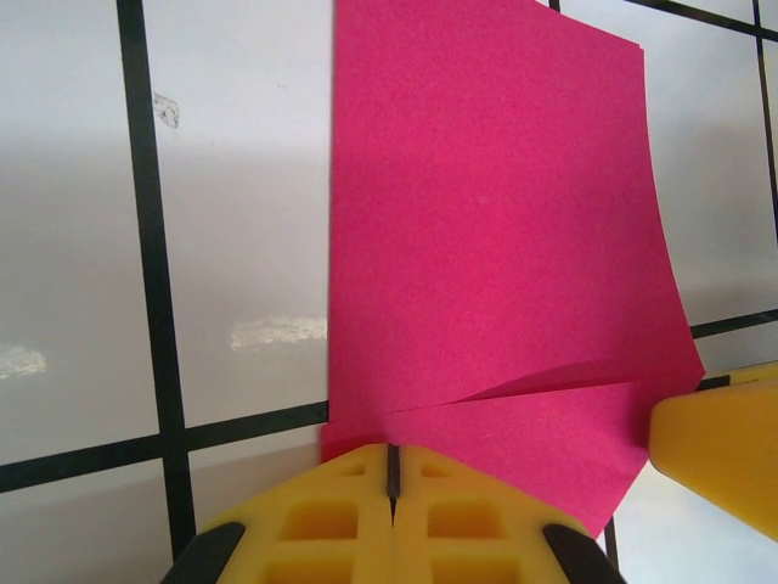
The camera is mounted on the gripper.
Distance the end effector must still advance to draw level with the paper near (501,270)? No need to be exact. -> Roughly 3 cm
Looking at the gripper, is the paper near (501,270) off to its left or its right? -> Right
